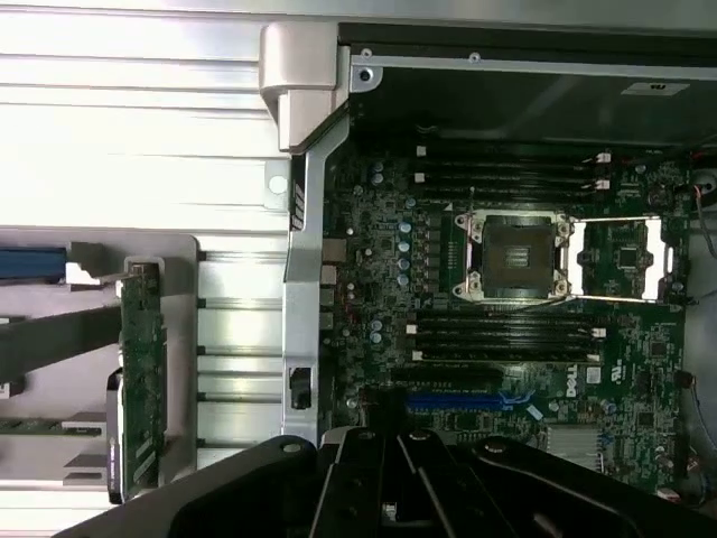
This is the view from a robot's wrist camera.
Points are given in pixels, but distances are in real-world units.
Operator: How far would I have to move to get from the point at (44, 453) to the point at (340, 355) in a straight line?
Robot: About 0.261 metres.
Operator: How far is the point at (660, 475) to the point at (501, 444)?
Robot: About 0.360 metres.
Operator: Any idea how far the point at (415, 290) is from the point at (483, 142)?
Robot: About 0.129 metres.
Operator: Looking at this photo, what's the depth of the point at (340, 355)?
Robot: About 0.354 metres.
Operator: Estimate depth: the point at (660, 475).
Robot: About 0.363 metres.
Operator: Is it the point at (501, 444) or the point at (415, 290) that's closer to the camera?
Robot: The point at (501, 444).
Operator: I need to know which is nearer the camera, the point at (580, 98) or the point at (483, 142).
Robot: The point at (580, 98).
